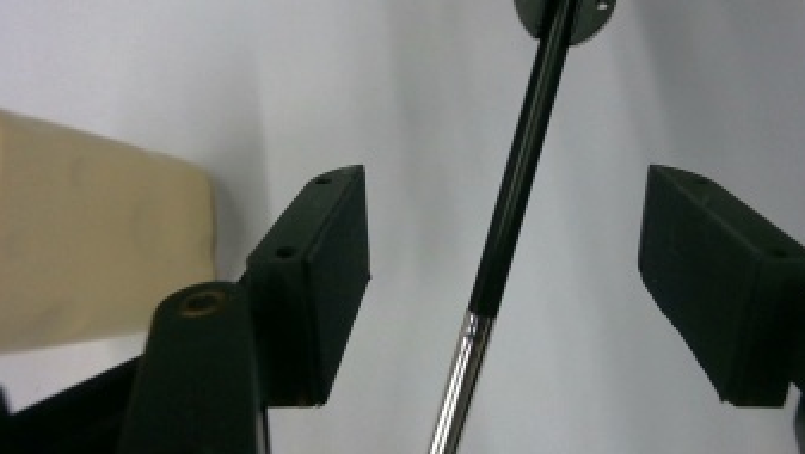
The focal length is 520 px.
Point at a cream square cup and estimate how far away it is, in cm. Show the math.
Location: (84, 209)
Edge pixels: (85, 135), (85, 338)
Size in pixels = 338 − 135 = 203 px
True size ≈ 7.5 cm
Depth = focal length × true size / size in pixels = 520 × 7.5 / 203 = 19.2 cm
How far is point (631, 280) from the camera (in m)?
0.217
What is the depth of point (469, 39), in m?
0.259
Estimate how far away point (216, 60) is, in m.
0.293
